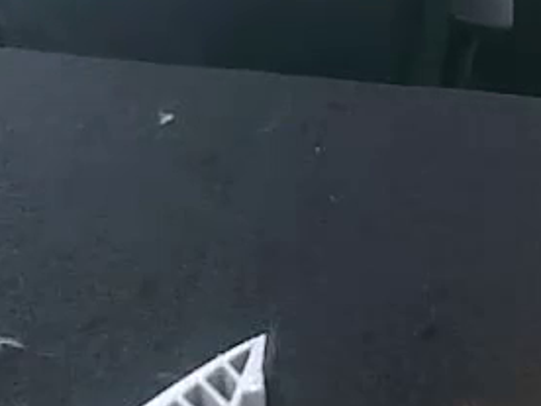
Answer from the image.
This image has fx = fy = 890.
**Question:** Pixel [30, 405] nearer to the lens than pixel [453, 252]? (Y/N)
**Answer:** Y

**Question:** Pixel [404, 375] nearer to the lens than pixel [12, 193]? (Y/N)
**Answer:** Y

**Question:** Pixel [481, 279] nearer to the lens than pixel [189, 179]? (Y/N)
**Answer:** Y

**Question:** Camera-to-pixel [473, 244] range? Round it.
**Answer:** 37 cm

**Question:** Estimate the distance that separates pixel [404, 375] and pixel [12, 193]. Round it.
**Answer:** 19 cm

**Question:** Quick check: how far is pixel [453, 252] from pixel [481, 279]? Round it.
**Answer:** 2 cm

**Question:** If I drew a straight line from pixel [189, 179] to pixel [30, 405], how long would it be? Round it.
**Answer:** 14 cm

